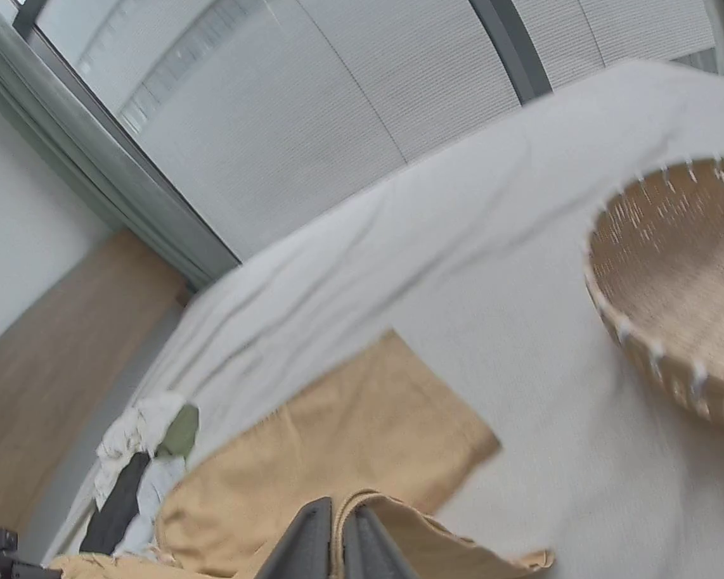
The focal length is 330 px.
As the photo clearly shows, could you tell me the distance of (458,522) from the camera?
0.225m

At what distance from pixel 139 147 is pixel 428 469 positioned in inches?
63.01

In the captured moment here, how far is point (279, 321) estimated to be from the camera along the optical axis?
696 mm

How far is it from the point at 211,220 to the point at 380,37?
101.1cm

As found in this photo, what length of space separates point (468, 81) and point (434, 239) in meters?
0.814

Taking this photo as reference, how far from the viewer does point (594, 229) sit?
10.86 inches

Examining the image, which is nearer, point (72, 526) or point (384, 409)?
point (384, 409)

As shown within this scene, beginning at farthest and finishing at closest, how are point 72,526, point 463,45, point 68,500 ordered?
point 463,45
point 68,500
point 72,526

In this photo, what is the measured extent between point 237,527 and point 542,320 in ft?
1.431

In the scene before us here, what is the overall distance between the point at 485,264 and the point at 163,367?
1.004 m

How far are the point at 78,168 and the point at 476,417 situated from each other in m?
1.623

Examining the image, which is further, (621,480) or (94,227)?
(94,227)

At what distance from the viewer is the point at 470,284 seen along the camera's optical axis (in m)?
0.449

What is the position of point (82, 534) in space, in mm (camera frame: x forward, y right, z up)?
(459, -641, -548)

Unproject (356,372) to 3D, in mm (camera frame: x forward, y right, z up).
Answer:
(432, -7, -111)

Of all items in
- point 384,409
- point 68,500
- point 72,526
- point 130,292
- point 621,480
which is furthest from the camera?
point 130,292

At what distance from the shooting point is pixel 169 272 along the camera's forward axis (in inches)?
53.61

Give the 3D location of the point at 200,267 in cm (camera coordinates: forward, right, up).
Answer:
(138.0, -72.3, 11.4)

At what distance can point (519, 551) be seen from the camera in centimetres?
18.2

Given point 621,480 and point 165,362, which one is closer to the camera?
point 621,480

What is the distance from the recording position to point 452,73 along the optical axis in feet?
3.384

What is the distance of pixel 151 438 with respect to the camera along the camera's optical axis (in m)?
0.549

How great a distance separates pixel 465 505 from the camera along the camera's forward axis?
0.764ft
